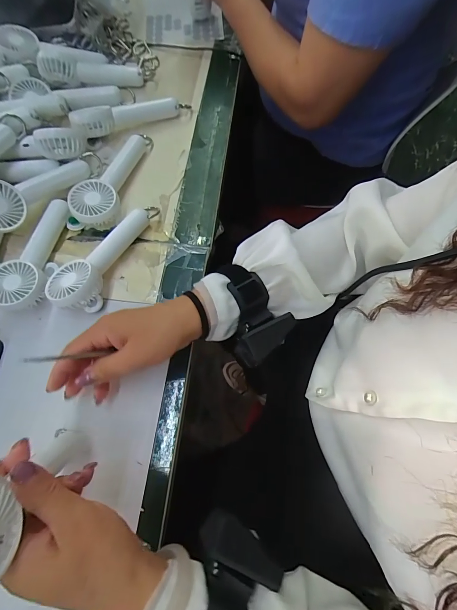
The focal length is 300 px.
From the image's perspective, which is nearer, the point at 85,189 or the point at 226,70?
the point at 85,189

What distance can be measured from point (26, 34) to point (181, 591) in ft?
2.249

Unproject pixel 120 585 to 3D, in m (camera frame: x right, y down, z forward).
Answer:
(-0.068, 0.176, 0.191)

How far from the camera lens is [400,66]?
0.427 meters

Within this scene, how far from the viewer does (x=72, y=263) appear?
34.6cm

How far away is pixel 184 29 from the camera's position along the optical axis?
1.715 feet

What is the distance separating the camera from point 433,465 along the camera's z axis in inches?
6.75

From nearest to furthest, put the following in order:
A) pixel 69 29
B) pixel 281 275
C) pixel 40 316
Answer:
pixel 281 275, pixel 40 316, pixel 69 29

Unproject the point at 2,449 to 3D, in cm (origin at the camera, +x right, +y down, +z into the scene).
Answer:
(-23.2, 14.8, 31.1)

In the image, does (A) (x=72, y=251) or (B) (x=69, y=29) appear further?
(B) (x=69, y=29)

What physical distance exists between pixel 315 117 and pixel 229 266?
11.26 inches

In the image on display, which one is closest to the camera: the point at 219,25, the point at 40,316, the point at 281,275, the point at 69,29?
the point at 281,275

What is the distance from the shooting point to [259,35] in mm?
417

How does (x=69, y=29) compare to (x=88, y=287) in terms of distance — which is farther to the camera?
(x=69, y=29)

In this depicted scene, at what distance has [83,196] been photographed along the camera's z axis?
0.368m

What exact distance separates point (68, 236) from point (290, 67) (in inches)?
14.34

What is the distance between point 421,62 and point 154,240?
458 mm

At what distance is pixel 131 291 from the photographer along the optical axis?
35.9 centimetres

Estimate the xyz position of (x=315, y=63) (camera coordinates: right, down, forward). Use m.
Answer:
(0.107, -0.296, 0.372)

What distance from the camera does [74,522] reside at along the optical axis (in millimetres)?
199

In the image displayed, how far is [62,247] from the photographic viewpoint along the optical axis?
379 millimetres

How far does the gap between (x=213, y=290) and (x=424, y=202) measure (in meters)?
0.201

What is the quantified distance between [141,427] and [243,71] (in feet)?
1.915
